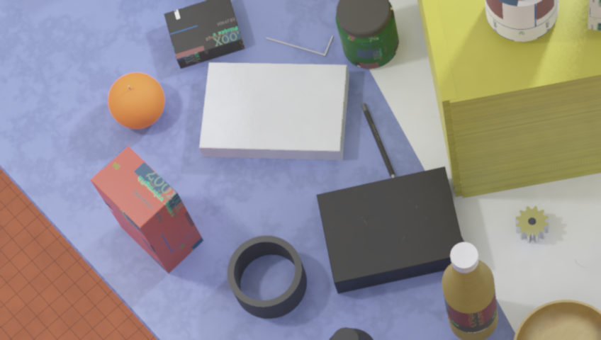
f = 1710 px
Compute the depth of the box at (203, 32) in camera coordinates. That's 225 centimetres.
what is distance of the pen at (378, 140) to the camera Approximately 218 centimetres.
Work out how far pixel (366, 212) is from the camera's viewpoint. Estimated at 211 centimetres.
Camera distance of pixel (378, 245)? Around 209 centimetres.
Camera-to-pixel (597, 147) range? About 205 centimetres.
